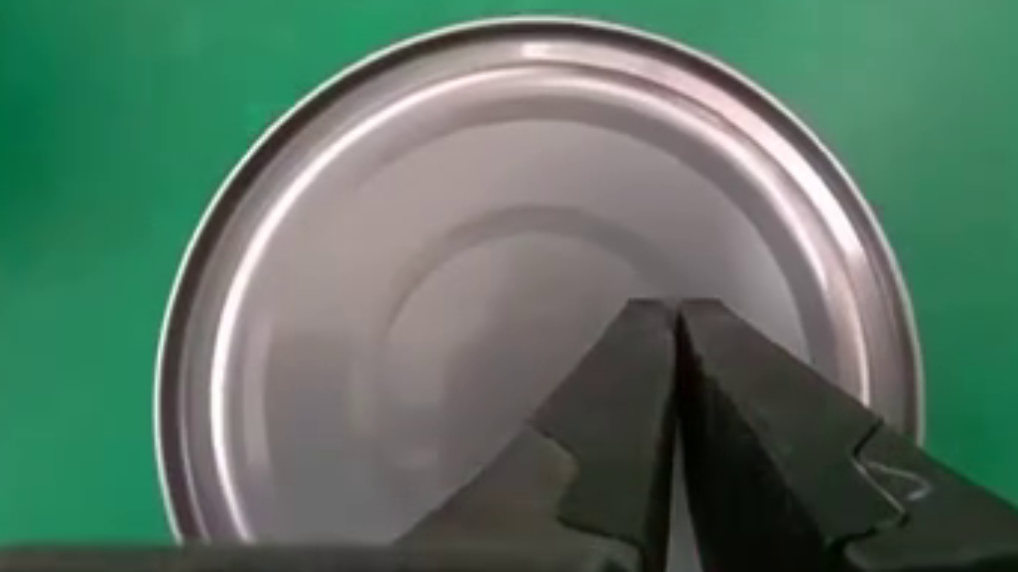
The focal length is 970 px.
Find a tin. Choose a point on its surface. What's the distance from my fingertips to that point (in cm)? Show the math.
Where the fingertips would meet: at (678, 341), depth ~ 11.0 cm
Tin: at (537, 168), depth ~ 13.0 cm
Ahead = object depth - fingertip depth = 13.0 - 11.0 = 2.0 cm
Right of the fingertips ~ -1.7 cm
Down from the fingertips ~ -2.0 cm
Straight-line distance = sqrt(ahead**2 + right**2 + down**2) = sqrt(2.0**2 + (-1.7)**2 + (-2.0)**2) = 3.3 cm
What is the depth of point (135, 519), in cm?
13.5
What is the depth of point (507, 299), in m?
0.131
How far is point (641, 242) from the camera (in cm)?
13.1
